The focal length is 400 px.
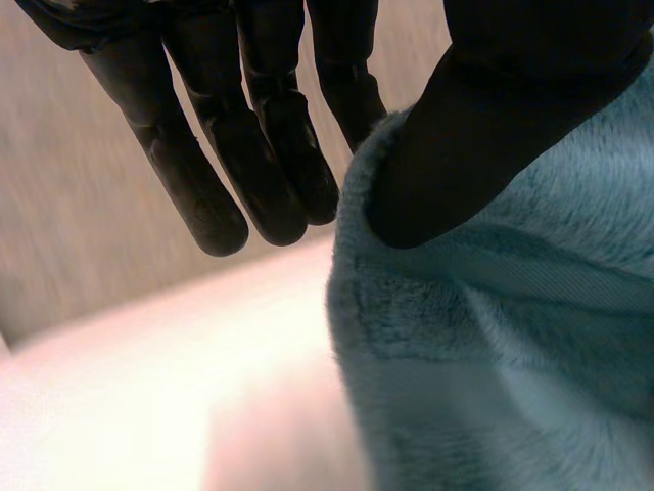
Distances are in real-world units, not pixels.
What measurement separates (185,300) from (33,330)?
25.8 cm

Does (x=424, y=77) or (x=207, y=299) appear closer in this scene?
(x=207, y=299)

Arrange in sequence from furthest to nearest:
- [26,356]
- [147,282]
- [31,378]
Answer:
[147,282], [26,356], [31,378]

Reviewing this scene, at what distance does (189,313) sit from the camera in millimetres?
506

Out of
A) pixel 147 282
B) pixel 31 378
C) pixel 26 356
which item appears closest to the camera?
pixel 31 378

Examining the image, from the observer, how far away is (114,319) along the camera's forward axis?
56.3cm

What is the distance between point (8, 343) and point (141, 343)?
29.6 cm

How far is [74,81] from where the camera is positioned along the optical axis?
550mm

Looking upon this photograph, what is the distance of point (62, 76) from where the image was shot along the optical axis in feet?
1.791

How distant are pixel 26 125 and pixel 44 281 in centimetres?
22.5

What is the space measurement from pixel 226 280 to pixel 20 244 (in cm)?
30.0

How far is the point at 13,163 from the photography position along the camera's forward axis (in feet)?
1.819

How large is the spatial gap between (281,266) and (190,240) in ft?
0.510

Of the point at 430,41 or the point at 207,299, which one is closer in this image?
the point at 207,299

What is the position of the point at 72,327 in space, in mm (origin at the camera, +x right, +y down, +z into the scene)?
(-378, 117, 587)

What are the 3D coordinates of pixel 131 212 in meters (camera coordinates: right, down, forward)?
(-0.296, -0.055, 0.602)

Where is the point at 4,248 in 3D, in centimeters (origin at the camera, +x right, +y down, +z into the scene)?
(-46.7, -0.1, 57.4)

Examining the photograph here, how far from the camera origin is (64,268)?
598 mm

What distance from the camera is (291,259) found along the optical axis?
61.9 centimetres

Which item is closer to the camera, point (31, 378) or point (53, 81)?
point (31, 378)

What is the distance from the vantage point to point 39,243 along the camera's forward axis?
22.95 inches

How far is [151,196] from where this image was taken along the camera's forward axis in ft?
1.982

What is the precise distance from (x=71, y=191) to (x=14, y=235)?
0.102 metres
